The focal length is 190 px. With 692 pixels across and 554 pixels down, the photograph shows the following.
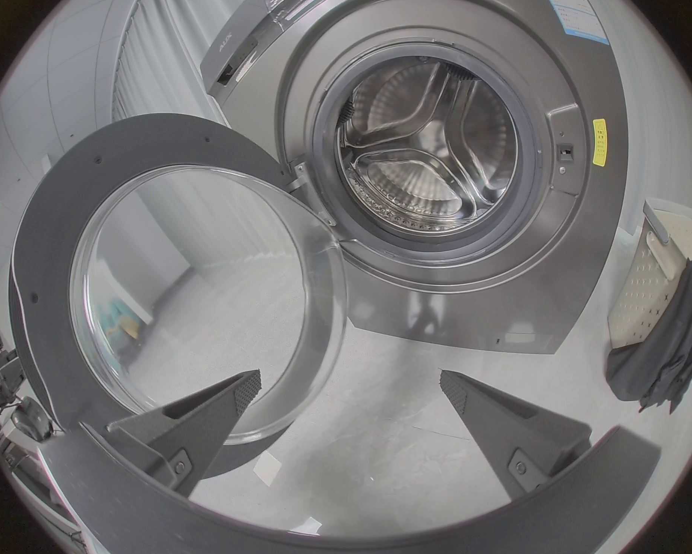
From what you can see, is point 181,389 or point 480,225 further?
point 181,389

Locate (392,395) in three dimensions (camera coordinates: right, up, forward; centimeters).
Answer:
(12.1, -30.7, 45.0)

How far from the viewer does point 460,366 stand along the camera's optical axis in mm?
424

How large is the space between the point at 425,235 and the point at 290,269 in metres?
1.046

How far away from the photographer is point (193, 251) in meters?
2.338

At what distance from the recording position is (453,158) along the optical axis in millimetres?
401

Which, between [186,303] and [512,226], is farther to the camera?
[186,303]

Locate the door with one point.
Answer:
(188, 288)

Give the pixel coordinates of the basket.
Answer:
(659, 278)

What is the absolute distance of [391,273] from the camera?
38.7 cm

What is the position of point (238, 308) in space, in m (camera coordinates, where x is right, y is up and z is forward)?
(-0.702, -0.208, 1.167)

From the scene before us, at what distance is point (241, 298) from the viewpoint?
1253 millimetres

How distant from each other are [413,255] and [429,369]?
0.325m

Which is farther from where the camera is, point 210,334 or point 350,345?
point 210,334

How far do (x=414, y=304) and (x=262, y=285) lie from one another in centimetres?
109.4

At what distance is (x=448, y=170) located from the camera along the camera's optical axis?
16.77 inches

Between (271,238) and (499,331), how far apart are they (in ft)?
4.674

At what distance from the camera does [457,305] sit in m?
0.359

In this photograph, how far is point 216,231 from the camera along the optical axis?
5.476ft

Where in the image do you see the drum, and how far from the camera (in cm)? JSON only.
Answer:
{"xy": [428, 152], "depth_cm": 42.5}
